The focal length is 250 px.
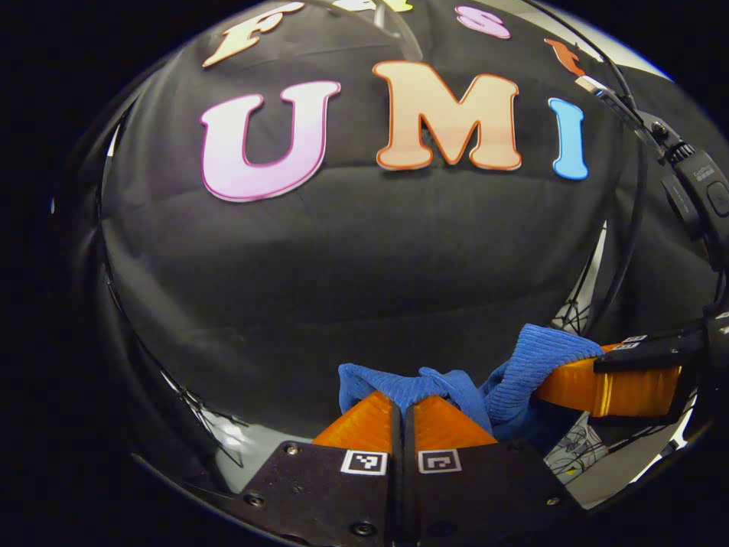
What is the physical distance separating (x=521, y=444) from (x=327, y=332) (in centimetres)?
48.6

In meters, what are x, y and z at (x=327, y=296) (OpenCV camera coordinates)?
(-0.074, 0.051, 0.483)

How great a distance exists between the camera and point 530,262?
49.0 cm

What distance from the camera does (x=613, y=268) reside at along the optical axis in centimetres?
42.7

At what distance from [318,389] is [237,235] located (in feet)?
1.540

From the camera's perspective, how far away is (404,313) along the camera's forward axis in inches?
20.43

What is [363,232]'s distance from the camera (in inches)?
17.60

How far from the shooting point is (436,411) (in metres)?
0.099

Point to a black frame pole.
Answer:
[637,206]

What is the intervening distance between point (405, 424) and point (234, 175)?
0.498 meters

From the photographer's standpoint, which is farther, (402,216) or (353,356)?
(353,356)

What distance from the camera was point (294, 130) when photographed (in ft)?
1.252

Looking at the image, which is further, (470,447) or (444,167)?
(444,167)

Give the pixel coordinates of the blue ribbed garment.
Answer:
(524,366)

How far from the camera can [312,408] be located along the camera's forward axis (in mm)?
602

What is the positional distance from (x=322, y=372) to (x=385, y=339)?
0.190 m

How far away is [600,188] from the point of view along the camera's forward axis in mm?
405

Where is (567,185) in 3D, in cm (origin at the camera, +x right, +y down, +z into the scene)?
(50.8, -26.8, 42.6)

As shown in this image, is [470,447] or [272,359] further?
[272,359]
